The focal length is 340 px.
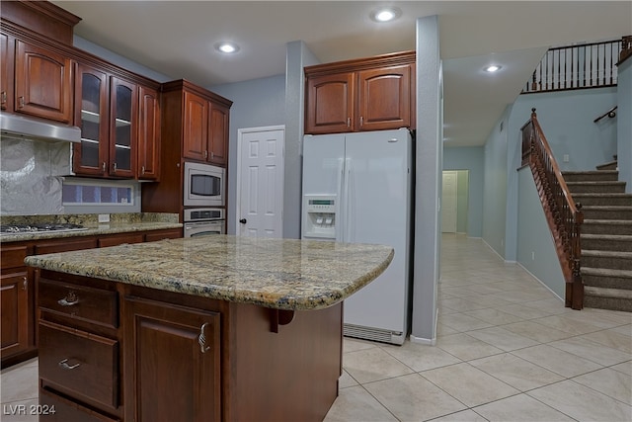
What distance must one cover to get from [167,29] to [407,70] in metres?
2.18

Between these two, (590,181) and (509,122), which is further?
(509,122)

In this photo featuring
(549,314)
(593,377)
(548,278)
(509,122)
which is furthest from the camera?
(509,122)

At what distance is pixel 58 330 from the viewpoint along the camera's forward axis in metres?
1.33

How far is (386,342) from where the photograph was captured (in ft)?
9.12

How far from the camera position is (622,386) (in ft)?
6.95

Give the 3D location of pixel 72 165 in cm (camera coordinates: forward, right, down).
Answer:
(300, -214, -40)

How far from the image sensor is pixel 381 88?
295 cm

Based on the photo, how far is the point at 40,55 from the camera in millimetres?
2693

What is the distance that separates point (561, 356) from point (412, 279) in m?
1.19

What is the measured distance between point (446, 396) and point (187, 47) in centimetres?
376

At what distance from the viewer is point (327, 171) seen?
9.93 feet

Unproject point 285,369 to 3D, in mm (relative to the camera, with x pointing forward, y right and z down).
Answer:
(1300, -115, 602)

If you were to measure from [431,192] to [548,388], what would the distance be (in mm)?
1509

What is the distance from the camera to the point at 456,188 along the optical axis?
11.9m

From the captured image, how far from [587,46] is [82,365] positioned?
9046mm

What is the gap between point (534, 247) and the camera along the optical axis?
5.12 meters

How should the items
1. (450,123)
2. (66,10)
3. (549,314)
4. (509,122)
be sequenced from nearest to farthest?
(66,10) → (549,314) → (509,122) → (450,123)

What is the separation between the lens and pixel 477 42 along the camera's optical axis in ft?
10.7

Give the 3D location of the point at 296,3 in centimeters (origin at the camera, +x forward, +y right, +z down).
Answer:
(264, -15, -161)

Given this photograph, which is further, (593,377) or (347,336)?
(347,336)

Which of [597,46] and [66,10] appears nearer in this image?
[66,10]

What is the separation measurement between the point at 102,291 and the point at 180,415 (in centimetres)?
51
